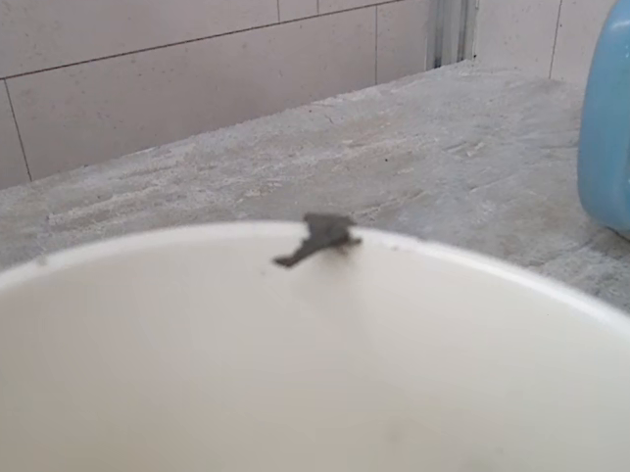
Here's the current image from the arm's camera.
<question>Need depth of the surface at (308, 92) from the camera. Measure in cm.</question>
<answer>Approximately 57.2 centimeters.</answer>
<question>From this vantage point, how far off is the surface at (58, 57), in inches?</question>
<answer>Depth: 17.5 inches.</answer>
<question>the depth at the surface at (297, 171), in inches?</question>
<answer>15.0 inches, roughly.</answer>
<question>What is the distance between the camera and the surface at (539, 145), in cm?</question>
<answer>Estimated at 39.9 centimeters.</answer>
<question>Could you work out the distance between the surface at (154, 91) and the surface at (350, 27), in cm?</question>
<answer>I get 18.4 centimeters.</answer>
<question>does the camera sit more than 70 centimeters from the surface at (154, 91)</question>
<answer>no</answer>
